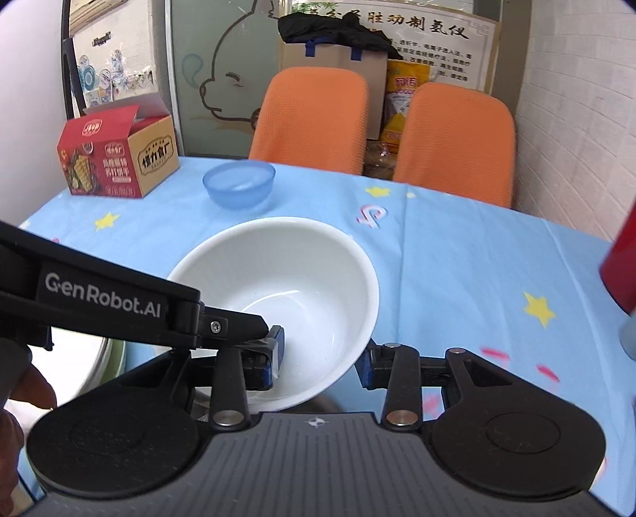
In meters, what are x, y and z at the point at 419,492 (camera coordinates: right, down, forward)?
(0.016, 0.038, 0.035)

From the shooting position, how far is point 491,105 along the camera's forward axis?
69.9 cm

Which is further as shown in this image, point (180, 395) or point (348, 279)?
point (348, 279)

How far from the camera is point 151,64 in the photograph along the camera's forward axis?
4.303 ft

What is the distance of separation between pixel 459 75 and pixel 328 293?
4.267ft

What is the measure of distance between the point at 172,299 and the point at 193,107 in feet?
5.802

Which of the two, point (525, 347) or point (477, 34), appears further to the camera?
point (477, 34)

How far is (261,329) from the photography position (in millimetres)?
115

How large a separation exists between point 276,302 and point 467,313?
20.1 cm

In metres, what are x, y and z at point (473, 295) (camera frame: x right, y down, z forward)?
(0.163, 0.038, 0.283)

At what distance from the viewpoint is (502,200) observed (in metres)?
0.768

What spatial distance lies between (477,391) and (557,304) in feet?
1.049

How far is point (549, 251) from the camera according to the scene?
34.5 centimetres

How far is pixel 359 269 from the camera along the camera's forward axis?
128 millimetres

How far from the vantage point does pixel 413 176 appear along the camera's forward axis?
0.828 metres

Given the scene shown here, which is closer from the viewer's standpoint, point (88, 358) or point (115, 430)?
point (115, 430)

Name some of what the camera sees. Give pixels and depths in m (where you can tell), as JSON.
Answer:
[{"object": "cracker box", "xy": [119, 159], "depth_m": 0.376}, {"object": "clear blue bowl", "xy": [238, 183]}]

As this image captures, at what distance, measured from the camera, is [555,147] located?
2.153ft
